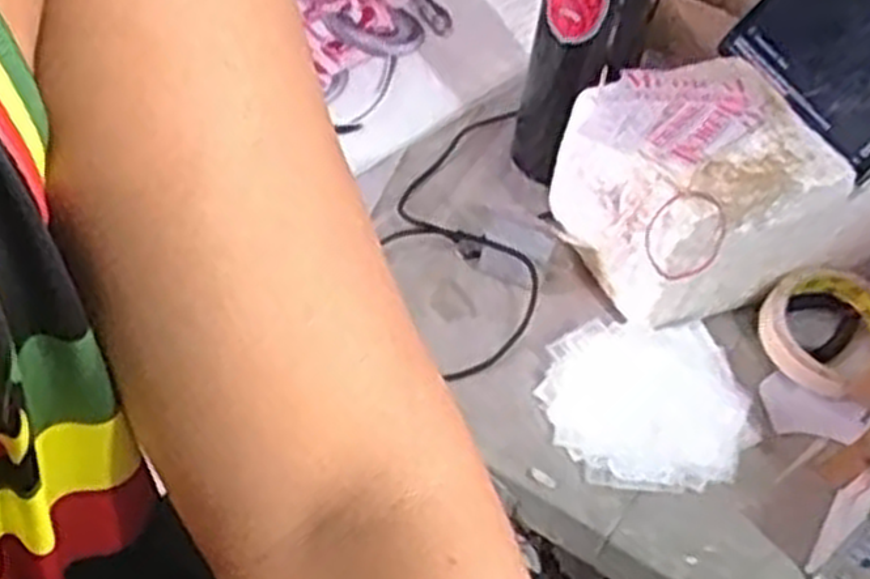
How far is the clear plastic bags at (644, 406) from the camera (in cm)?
68.8
